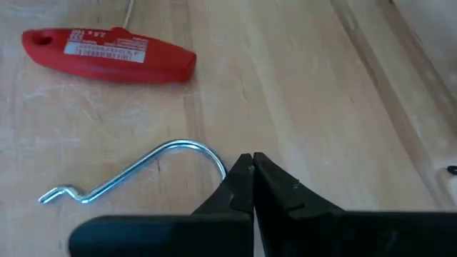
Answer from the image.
Q1. If the metal hook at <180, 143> tows the red-handled key at <111, 56> behind it, which way is the pair heading in the image, right or left?
A1. Right

Q2. Turn the picture upside down. Is the red-handled key at <111, 56> now to the right or left of the metal hook?
A2. Right

